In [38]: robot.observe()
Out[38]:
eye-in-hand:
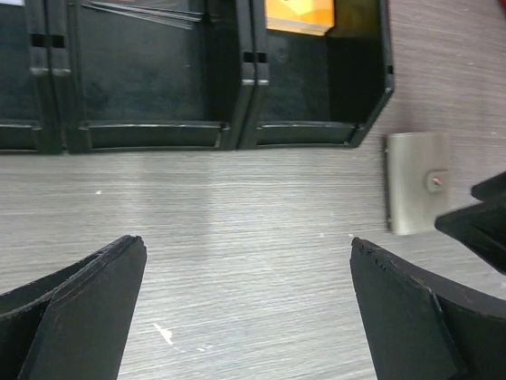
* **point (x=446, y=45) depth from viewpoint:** 41.1 centimetres
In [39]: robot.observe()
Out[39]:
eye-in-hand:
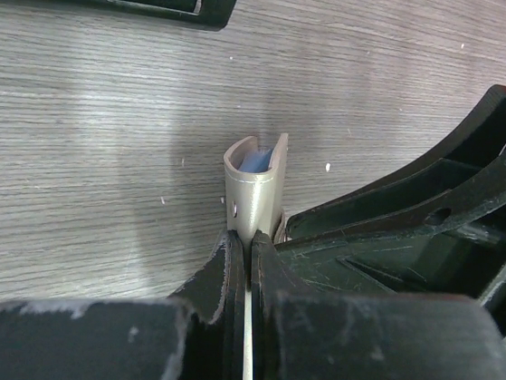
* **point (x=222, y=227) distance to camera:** 20.6 centimetres
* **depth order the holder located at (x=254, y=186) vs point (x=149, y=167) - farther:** point (x=149, y=167)
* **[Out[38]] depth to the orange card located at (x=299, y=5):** 31.9 centimetres
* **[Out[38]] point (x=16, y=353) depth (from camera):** 6.7 centimetres
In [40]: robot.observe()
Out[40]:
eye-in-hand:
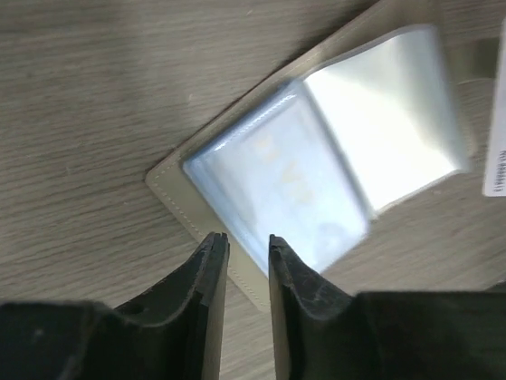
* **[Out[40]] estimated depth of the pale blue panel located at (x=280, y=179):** 17.0 centimetres
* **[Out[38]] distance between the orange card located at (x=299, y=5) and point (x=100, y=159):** 21.6 centimetres
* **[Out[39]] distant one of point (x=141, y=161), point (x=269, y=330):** point (x=141, y=161)
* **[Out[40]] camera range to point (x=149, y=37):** 14.3 centimetres
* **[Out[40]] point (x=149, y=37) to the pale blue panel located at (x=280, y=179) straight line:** 8.3 centimetres
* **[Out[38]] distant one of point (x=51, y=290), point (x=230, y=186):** point (x=230, y=186)
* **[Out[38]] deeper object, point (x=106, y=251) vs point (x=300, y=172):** point (x=300, y=172)
